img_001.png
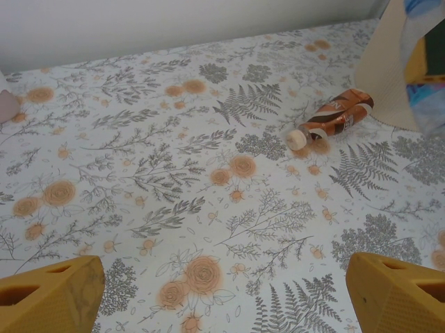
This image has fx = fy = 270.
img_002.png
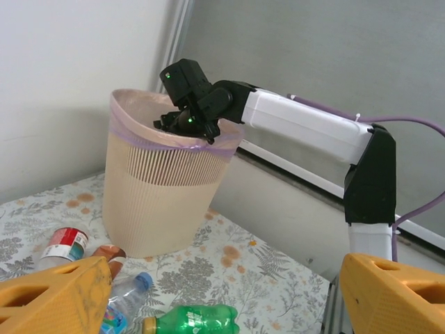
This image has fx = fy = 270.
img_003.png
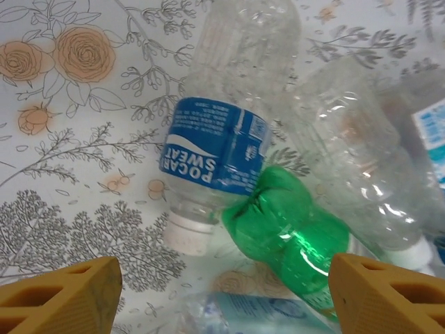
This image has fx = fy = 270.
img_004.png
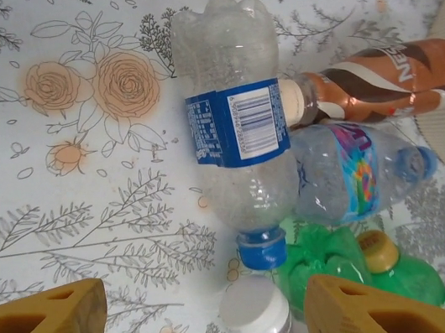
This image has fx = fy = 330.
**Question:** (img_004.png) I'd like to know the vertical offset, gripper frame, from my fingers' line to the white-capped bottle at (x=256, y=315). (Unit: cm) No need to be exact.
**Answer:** According to the wrist camera, the white-capped bottle at (x=256, y=315) sits relative to the claw's center line at 8 cm down.

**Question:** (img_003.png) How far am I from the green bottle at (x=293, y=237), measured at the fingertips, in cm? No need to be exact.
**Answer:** The gap from the gripper tips to the green bottle at (x=293, y=237) is around 9 cm.

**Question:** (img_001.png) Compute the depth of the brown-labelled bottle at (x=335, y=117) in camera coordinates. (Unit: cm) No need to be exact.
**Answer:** The range from the camera to the brown-labelled bottle at (x=335, y=117) is 44 cm.

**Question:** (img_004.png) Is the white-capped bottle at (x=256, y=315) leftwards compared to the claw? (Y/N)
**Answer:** N

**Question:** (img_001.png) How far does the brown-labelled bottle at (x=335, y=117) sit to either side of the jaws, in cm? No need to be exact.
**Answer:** Relative to the jaws, the side-to-side position of the brown-labelled bottle at (x=335, y=117) is 18 cm to the right.

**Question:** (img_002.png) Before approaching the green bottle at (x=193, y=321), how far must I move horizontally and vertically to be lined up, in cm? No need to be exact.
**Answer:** To center the green bottle at (x=193, y=321) on the tool axis, the gripper moves 5 cm to the left and 34 cm down.

